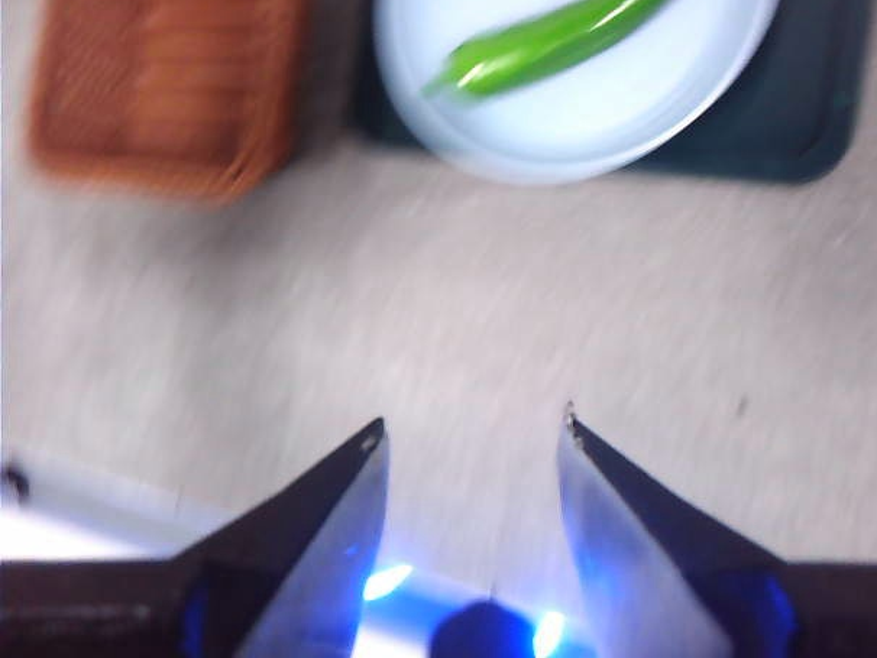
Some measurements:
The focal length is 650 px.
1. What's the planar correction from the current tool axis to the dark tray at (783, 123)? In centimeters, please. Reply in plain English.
In the gripper frame, pointing the fingers straight at the dark tray at (783, 123) calls for a shift of 14.6 cm to the right and 4.2 cm up.
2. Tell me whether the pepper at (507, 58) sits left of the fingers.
No
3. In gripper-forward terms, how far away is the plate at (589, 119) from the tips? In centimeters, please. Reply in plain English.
Measured along the approach axis, the fingertips are short of the plate at (589, 119) by 23.7 cm.
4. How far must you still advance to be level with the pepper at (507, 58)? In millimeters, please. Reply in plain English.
Along where the gripper points, the separation between its tips and the pepper at (507, 58) is 235 mm.
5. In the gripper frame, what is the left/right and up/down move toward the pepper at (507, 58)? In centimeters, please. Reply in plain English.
The sideways and vertical offset from the gripper's axis to the pepper at (507, 58) is 1.7 cm to the right and 7.1 cm up.
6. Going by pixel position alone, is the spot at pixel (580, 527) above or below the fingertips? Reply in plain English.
In the frame, the spot at pixel (580, 527) is below the fingertips.
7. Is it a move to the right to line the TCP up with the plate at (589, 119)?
Yes
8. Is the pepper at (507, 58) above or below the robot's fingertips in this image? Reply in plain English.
The pepper at (507, 58) appears above the robot's fingertips in the image.
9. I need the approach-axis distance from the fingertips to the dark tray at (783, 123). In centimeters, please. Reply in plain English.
The forward offset of the dark tray at (783, 123) from the gripper's fingertips along the tool axis is 20.5 cm.
